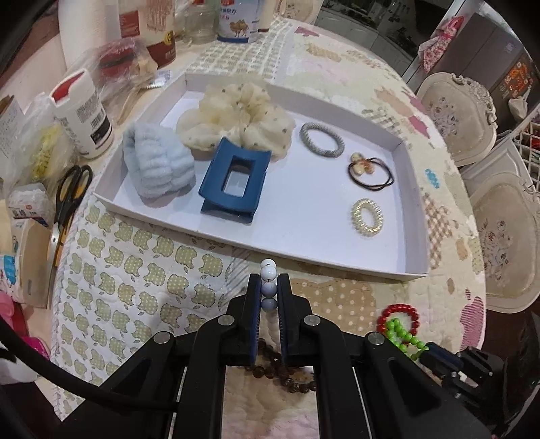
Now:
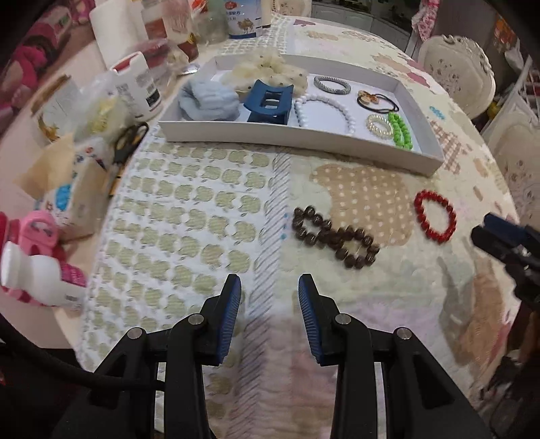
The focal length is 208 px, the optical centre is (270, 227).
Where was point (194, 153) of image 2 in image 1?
[137, 237]
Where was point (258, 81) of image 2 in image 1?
[225, 140]
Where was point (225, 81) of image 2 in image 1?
[186, 124]
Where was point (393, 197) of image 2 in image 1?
[357, 317]
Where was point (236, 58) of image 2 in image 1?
[208, 83]
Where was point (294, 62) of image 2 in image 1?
[281, 100]
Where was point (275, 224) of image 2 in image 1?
hidden
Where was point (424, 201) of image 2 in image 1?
[389, 317]
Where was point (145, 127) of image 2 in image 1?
[89, 173]
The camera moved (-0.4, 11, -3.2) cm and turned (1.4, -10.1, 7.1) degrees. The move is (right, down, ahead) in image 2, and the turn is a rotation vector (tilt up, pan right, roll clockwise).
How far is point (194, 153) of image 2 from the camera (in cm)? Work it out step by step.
Same point in image 1: (137, 237)
Lens distortion: too large to triangulate
Estimated depth ≈ 21.1 cm
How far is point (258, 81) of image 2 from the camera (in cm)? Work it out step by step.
Same point in image 1: (225, 140)
Lens distortion: too large to triangulate
Estimated depth ≈ 21.0 cm
